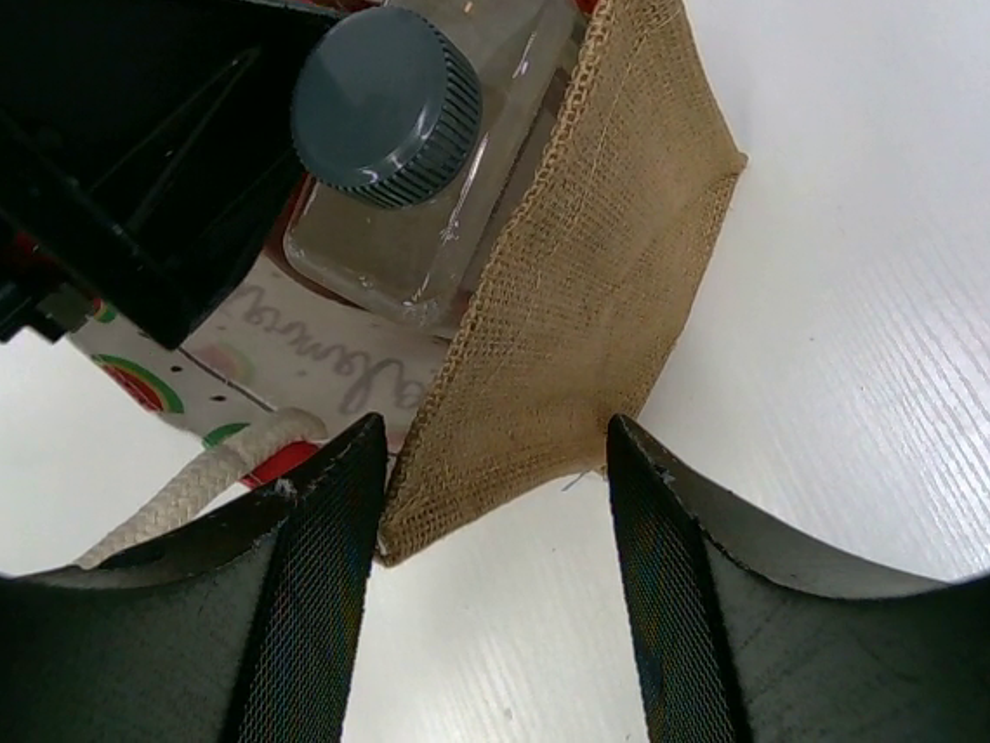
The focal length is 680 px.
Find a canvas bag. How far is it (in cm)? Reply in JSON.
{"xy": [577, 313], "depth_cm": 18.5}
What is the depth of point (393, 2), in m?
0.144
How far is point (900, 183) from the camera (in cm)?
25.1
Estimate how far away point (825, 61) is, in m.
0.266
